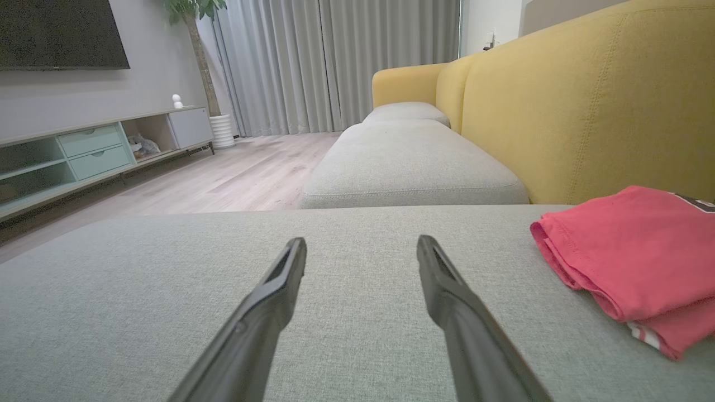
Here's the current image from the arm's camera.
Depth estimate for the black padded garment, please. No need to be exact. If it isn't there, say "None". None
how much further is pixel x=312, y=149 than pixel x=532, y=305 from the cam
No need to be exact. Subtracting the depth of pixel x=532, y=305 from that of pixel x=312, y=149 gives 98 inches.
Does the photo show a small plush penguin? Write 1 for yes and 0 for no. 0
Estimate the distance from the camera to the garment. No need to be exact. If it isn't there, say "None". The garment has a depth from the camera of 9 inches.
